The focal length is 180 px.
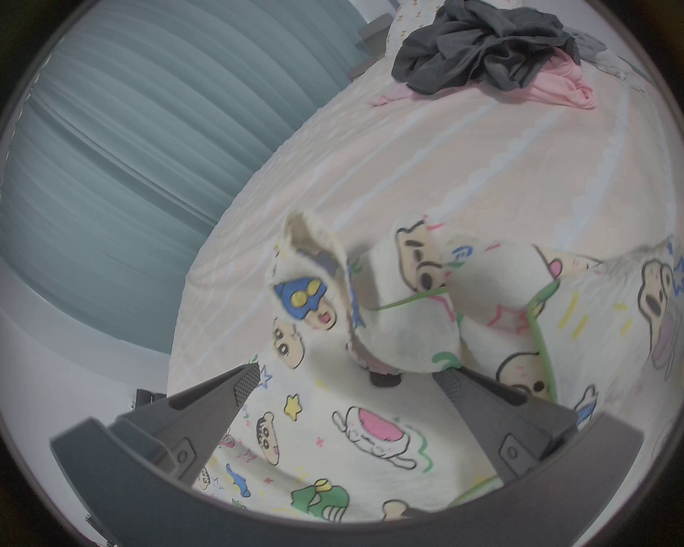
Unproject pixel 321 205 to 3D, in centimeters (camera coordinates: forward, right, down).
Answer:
(23.4, -2.7, -9.0)

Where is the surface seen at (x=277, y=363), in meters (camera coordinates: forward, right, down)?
(0.163, -0.063, 0.088)

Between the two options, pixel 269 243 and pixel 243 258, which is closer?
pixel 269 243

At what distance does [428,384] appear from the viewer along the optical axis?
0.284 ft

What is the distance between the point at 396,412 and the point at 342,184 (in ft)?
0.79

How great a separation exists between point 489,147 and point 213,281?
1.888 ft

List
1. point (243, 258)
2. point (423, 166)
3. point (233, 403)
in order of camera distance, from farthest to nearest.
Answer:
point (243, 258), point (423, 166), point (233, 403)

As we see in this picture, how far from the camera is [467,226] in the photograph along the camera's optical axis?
0.357 feet

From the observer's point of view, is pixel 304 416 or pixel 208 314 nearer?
pixel 304 416

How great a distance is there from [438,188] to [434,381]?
14.2cm

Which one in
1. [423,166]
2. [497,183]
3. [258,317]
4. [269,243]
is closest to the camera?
[497,183]

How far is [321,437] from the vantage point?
0.10 m

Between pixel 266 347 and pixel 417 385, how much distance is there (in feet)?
0.52

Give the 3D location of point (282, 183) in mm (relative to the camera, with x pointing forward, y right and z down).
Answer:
(388, -137, -209)

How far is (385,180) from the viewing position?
17.9 cm

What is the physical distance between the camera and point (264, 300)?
225mm

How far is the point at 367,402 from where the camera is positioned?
0.10m

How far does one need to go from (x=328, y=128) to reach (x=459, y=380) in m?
0.54

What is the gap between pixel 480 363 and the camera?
0.232 ft

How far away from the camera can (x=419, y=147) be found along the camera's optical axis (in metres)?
0.17

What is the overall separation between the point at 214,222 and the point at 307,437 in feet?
4.30

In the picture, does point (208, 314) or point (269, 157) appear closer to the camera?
point (208, 314)

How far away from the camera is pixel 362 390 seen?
10.5 centimetres
